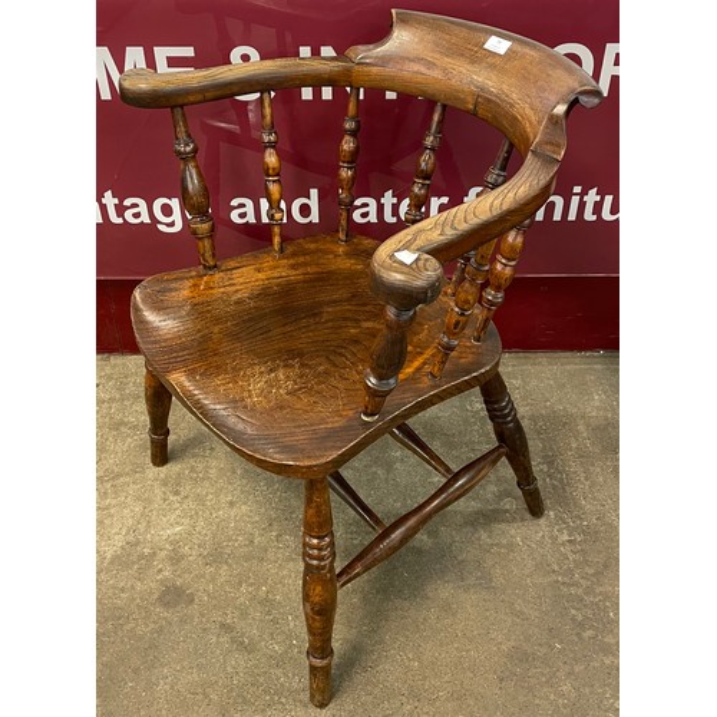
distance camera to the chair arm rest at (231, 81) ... 1.6 m
